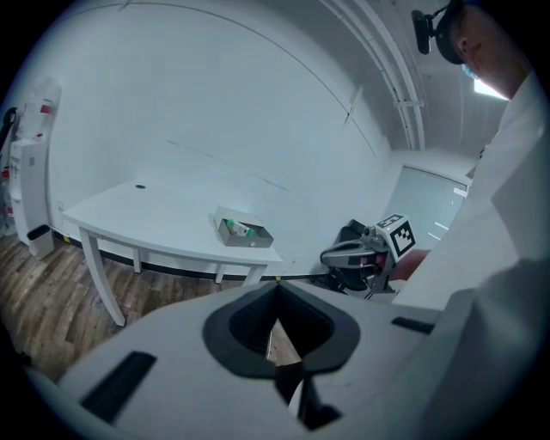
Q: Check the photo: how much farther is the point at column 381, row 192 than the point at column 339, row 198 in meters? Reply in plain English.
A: Subtracting the depth of the point at column 339, row 198 from that of the point at column 381, row 192 gives 0.38 meters.
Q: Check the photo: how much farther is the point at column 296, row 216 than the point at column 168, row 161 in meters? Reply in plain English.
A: Subtracting the depth of the point at column 168, row 161 from that of the point at column 296, row 216 gives 0.64 meters.
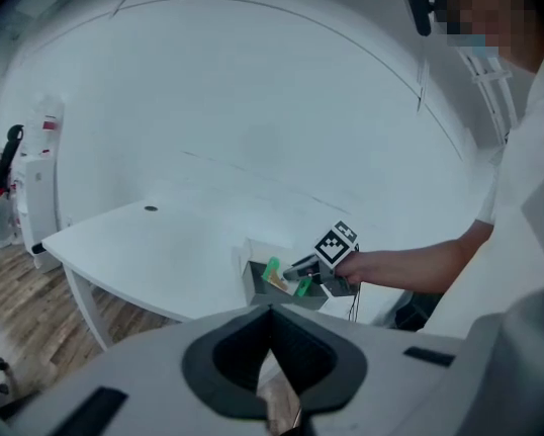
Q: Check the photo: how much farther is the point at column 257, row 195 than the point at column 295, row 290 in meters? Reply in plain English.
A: Subtracting the depth of the point at column 295, row 290 from that of the point at column 257, row 195 gives 0.41 meters.
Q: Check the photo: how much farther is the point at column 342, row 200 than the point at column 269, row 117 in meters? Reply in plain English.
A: Subtracting the depth of the point at column 269, row 117 from that of the point at column 342, row 200 gives 0.15 meters.
